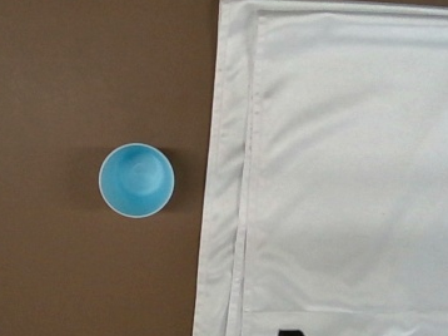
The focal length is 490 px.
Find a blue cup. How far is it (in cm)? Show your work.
Position in the image: (135, 174)
Endpoints: (110, 154), (162, 206)
Size in pixels = √((162 - 110)² + (206 - 154)²) = 74 px
True size ≈ 8.5 cm
Distance = focal length · true size / size in pixels = 490 · 8.5 / 74 = 56.3 cm
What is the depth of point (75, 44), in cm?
56.8
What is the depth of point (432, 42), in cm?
55.9
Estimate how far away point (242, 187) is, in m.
0.574
